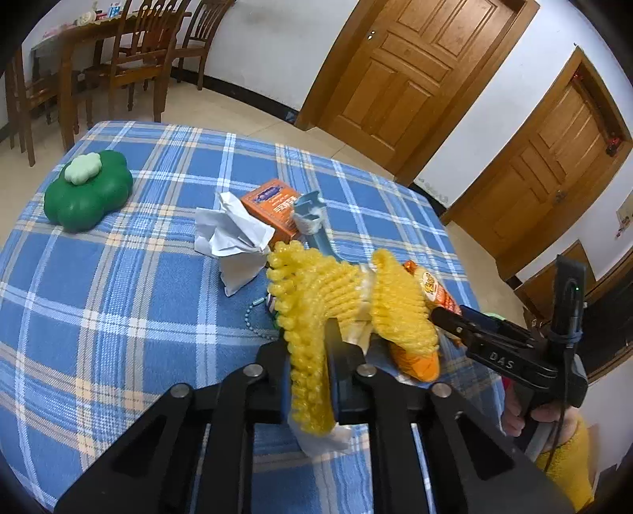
| nearer to lens (the point at (361, 373) / the blue plaid tablecloth at (139, 277)) | point at (361, 373) |
| camera depth of the crumpled white paper at (234, 237) (mm) | 129 |
| the orange box at (277, 206) vs the point at (429, 176) nearer | orange box at (277, 206) |
| spatial distance the crumpled white paper at (234, 237) to the blue plaid tablecloth at (139, 277) (mm) | 83 |
